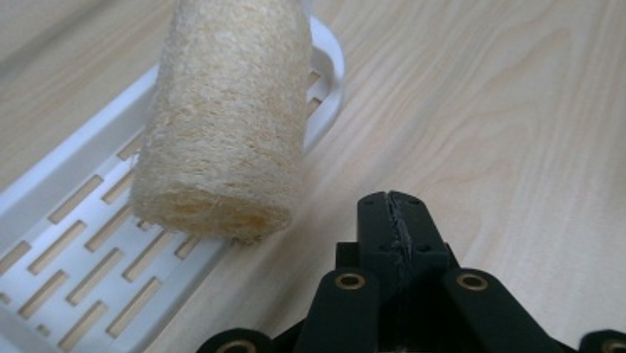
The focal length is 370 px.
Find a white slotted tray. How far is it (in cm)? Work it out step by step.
Location: (103, 273)
Opposite edges: (31, 171), (161, 327)
Size in pixels = sqrt((161 - 31)**2 + (327 - 171)**2) = 203 px
Real size ~ 6.9 cm
Depth = focal length * real size / size in pixels = 370 * 6.9 / 203 = 12.6 cm
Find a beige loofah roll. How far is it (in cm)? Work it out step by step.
Location: (219, 177)
Opposite edges: (154, 105), (304, 124)
Size in pixels = sqrt((304 - 154)**2 + (124 - 105)**2) = 151 px
Real size ~ 4.4 cm
Depth = focal length * real size / size in pixels = 370 * 4.4 / 151 = 10.8 cm
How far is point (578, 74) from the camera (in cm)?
18.5
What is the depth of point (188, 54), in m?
0.105
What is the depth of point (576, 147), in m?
0.168
